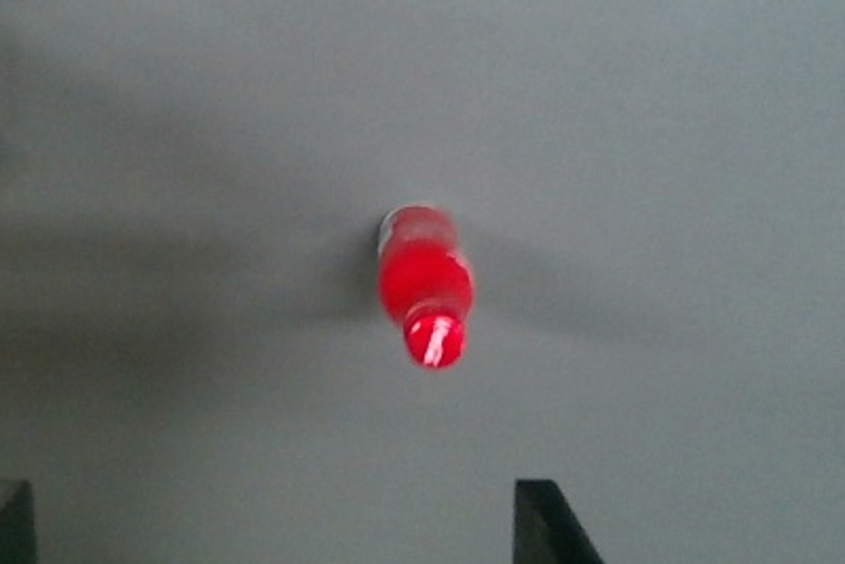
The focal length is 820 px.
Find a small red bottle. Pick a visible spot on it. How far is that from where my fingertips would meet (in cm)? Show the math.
Where the fingertips would meet: pixel (265, 496), depth ≈ 15.5 cm
Small red bottle: pixel (425, 284), depth ≈ 41.5 cm
Forward = object depth - fingertip depth = 41.5 - 15.5 = 26.0 cm
Right of the fingertips ≈ 6.5 cm
Down from the fingertips ≈ -1.9 cm
Straight-line distance = √(forward² + right² + down²) = √(26.0² + 6.5² + (-1.9)²) = 26.9 cm
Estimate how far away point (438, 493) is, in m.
0.603
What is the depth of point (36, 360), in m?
0.597
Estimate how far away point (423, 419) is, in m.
0.590
